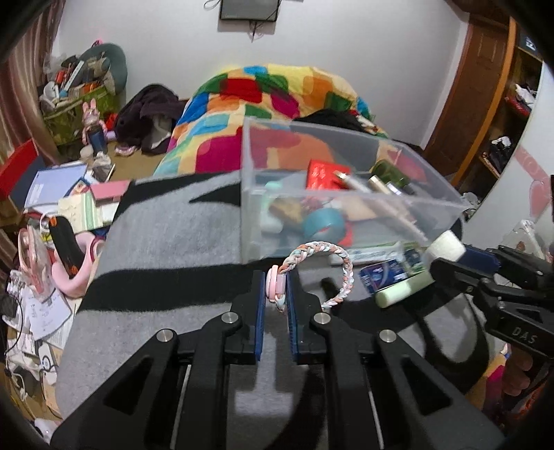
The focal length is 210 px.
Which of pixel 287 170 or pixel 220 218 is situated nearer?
pixel 220 218

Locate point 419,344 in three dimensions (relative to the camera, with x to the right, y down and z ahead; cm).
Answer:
(12.2, 10.4, 12.9)

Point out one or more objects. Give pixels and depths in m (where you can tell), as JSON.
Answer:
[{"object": "blue packet", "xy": [382, 273], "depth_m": 0.176}, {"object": "pale green tube", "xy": [401, 292], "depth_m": 0.153}, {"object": "pink-and-white braided bracelet", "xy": [325, 263]}, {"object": "clear plastic bin", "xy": [346, 199]}]

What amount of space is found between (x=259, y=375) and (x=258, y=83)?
0.851 metres

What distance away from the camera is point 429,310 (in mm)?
154

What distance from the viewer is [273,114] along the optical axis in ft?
2.257

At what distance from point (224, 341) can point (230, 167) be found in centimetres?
37.1

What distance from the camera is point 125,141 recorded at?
0.691m

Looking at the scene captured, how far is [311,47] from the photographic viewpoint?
1.212 metres

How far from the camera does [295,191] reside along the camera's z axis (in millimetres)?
136

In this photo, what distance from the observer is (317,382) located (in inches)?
4.35

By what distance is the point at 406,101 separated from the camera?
63.55 inches

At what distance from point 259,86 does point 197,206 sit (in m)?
0.689

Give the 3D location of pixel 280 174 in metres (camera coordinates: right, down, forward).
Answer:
(0.005, -0.066, 0.287)

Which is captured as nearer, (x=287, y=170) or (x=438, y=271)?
(x=438, y=271)

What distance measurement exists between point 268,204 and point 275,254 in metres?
0.059

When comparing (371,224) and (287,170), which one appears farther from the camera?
(287,170)

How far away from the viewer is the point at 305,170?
30.0cm
